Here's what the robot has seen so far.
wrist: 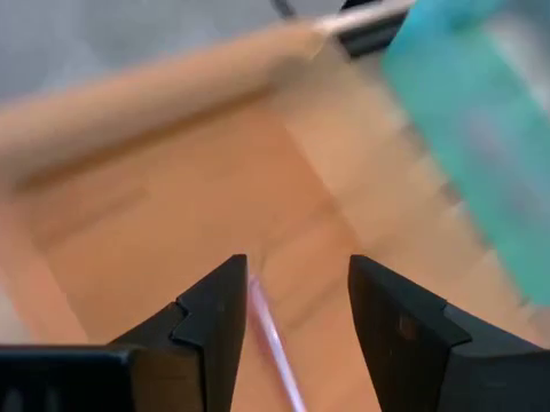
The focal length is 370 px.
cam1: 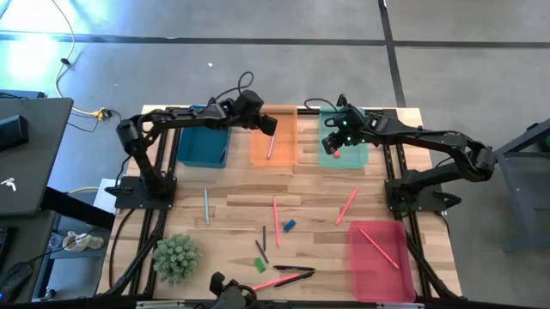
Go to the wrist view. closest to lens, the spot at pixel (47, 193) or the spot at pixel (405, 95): The spot at pixel (47, 193)
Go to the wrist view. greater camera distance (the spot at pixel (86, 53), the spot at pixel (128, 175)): The spot at pixel (86, 53)
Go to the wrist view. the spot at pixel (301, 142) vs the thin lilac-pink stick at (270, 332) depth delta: 52 millimeters
